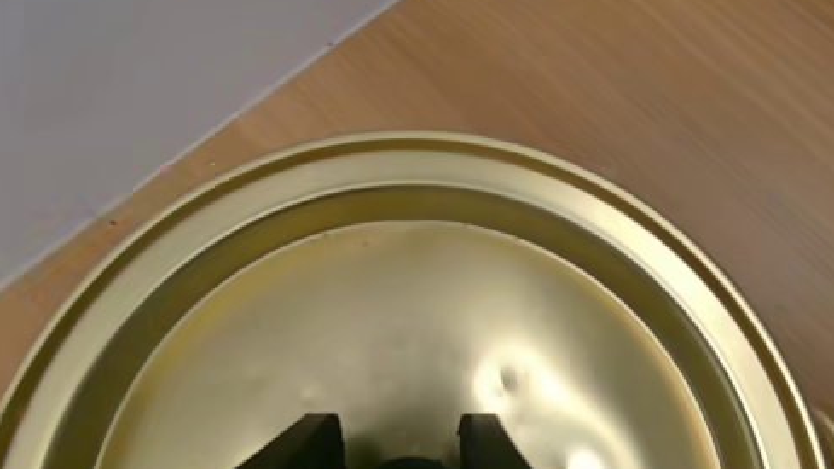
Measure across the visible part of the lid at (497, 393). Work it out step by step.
Physical size ≈ 15.8 cm
Endpoints: (34, 346), (808, 426)
Apparent size = √((808 - 34)² + (426 - 346)²) = 778 px
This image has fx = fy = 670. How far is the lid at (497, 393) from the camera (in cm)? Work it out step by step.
Distance = focal length × physical size / apparent size = 670 × 15.8 / 778 = 13.6 cm
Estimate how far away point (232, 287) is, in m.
0.148
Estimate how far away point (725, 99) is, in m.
0.303
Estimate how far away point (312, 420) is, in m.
0.116
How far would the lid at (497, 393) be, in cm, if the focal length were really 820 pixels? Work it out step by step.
Distance = focal length × physical size / apparent size = 820 × 15.8 / 778 = 16.7 cm
